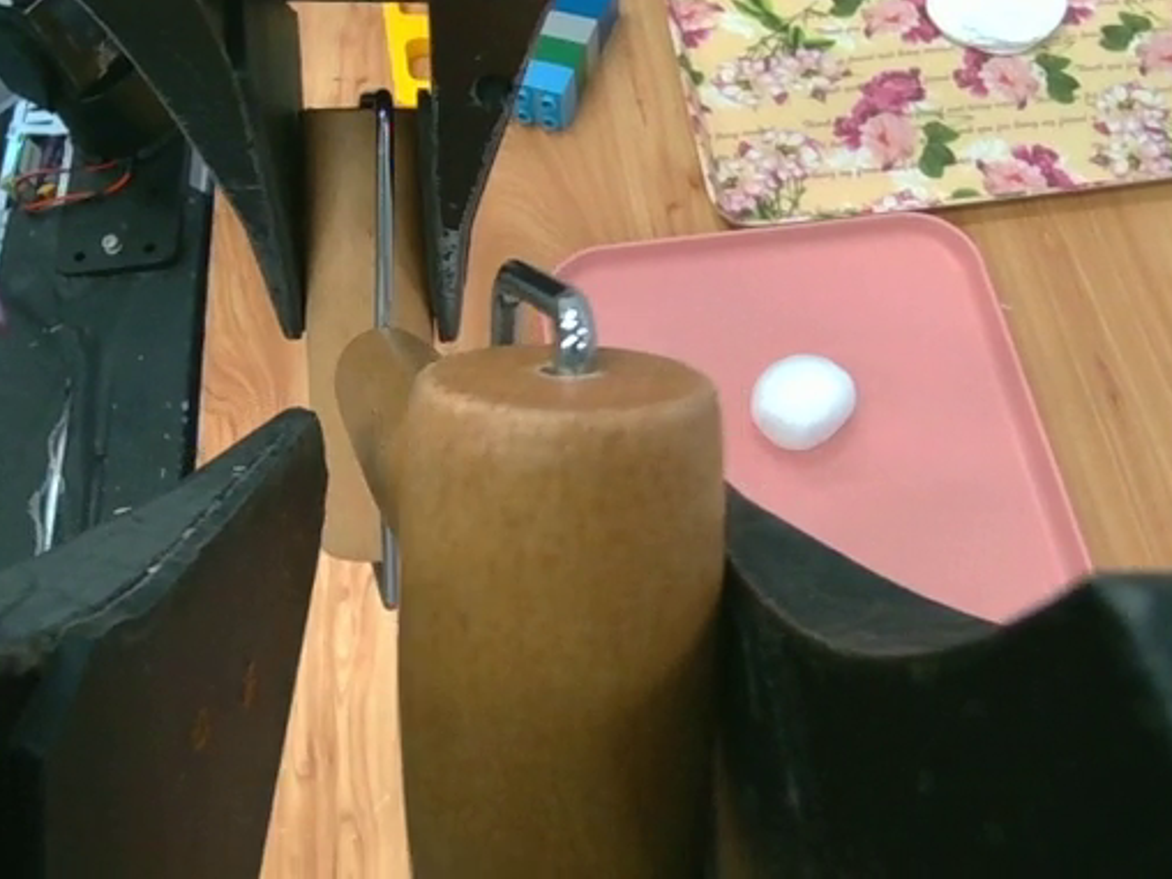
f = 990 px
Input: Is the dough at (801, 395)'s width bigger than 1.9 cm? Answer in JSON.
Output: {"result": true}
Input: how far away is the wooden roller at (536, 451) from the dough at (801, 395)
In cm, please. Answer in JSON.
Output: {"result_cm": 38.0}
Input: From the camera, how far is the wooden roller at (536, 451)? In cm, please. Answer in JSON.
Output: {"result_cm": 8.1}
